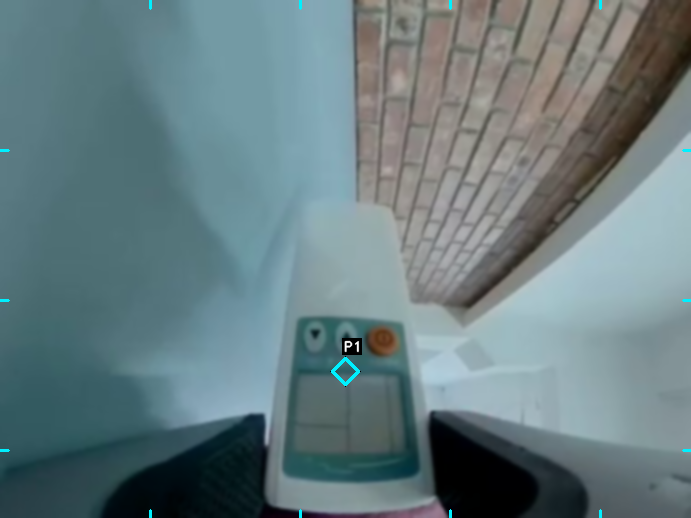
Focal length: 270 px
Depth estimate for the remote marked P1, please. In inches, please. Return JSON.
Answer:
{"value_in": 3.7}
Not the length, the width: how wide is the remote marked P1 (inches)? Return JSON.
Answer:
{"value_in": 2.0}
